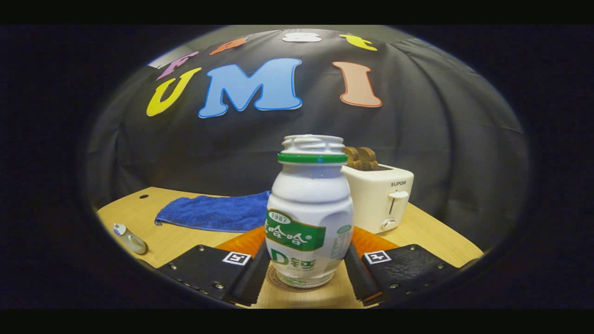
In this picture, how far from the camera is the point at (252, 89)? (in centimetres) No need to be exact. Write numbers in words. Thirty-two centimetres.
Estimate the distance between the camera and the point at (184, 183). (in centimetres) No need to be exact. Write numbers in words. Forty-three centimetres.
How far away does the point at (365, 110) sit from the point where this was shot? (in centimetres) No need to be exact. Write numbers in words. Thirty-five centimetres.
